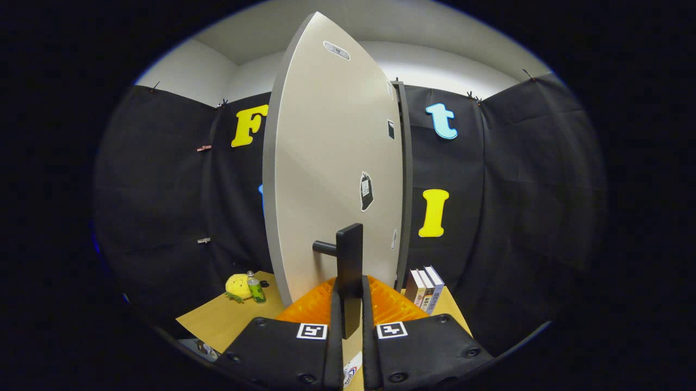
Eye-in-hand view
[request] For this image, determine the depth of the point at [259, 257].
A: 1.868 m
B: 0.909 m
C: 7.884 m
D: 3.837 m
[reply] B
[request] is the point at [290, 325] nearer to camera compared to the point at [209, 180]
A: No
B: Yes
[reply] B
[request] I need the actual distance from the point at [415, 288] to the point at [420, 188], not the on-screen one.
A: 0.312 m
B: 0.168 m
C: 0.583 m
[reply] C
